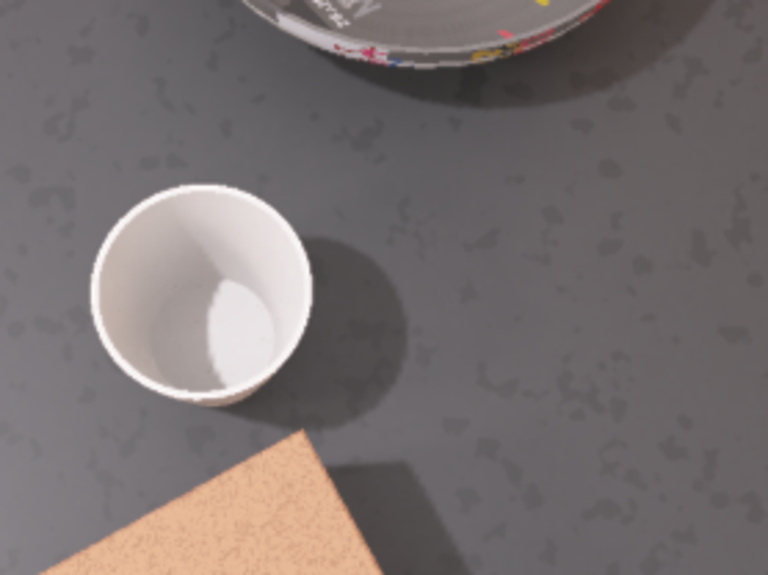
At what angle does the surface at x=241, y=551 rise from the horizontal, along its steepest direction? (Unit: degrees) 0
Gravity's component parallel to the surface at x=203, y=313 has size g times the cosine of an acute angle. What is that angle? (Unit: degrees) 90
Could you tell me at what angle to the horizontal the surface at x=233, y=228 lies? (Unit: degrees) 81
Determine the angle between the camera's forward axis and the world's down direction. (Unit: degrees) 15
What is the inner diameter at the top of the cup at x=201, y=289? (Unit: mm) 48
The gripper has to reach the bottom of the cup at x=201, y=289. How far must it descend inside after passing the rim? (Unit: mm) 51
